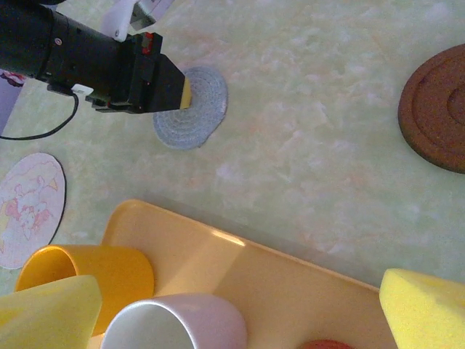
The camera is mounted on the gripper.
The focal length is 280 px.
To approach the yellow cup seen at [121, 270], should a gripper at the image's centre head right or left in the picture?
left
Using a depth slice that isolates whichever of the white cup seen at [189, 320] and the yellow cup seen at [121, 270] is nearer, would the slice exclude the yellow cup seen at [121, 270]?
yes
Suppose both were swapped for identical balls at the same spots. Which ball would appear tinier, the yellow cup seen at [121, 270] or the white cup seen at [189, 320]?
the yellow cup
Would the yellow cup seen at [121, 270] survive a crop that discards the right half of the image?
yes
